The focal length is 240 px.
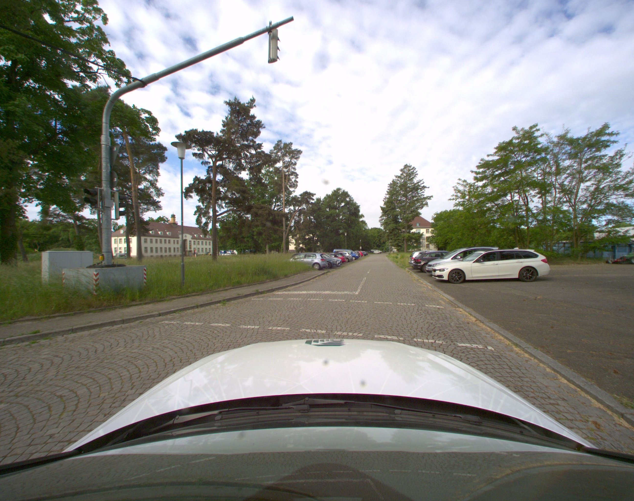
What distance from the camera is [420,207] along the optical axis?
75.1 m

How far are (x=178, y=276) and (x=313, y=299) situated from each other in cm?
616

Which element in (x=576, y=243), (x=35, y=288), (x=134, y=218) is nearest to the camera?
(x=35, y=288)

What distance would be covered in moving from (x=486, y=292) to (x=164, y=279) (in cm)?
1192

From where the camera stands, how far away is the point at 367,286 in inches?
412

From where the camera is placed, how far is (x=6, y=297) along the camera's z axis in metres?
5.90

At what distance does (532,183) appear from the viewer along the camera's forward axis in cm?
1587

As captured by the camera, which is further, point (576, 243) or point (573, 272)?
point (576, 243)

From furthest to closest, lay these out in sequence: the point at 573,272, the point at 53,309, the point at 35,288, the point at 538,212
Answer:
1. the point at 538,212
2. the point at 573,272
3. the point at 35,288
4. the point at 53,309

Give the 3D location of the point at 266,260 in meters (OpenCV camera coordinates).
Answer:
(-3.14, 0.64, 13.69)

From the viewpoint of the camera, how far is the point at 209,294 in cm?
879

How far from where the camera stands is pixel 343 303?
7.11m

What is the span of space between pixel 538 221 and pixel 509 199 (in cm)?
279

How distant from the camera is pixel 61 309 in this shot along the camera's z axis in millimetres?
6008

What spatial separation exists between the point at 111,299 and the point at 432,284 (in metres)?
11.9

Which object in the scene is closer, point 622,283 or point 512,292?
point 512,292

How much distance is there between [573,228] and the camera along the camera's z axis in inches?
696

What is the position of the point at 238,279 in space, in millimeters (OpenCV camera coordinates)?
(-3691, 1338, 10518)

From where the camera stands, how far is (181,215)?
8.62 metres

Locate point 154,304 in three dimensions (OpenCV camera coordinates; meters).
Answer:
(-5.06, 1.67, 7.22)

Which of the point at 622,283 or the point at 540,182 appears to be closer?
the point at 622,283

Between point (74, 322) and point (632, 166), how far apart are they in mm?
29811

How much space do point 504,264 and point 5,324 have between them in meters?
15.9
